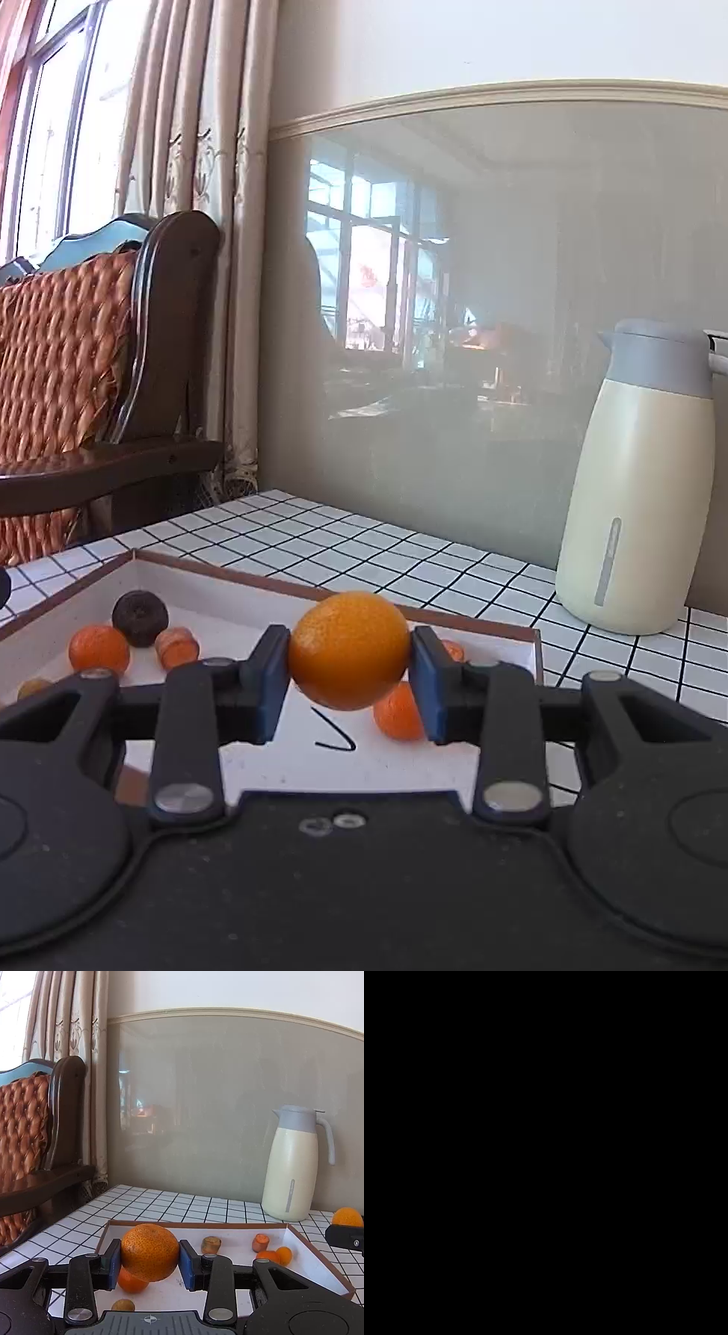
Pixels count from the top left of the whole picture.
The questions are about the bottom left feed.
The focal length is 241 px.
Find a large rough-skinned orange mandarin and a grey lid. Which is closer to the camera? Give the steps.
Large rough-skinned orange mandarin: at (150, 1251), depth ≈ 12.3 cm
Grey lid: at (297, 1119), depth ≈ 45.6 cm
Comparison: 12.3 < 45.6
Closer to the camera: large rough-skinned orange mandarin
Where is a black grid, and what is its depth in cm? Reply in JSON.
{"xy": [182, 1203], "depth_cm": 61.5}
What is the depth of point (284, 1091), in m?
0.554
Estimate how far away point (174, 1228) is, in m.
0.395
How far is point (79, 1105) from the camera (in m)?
0.684
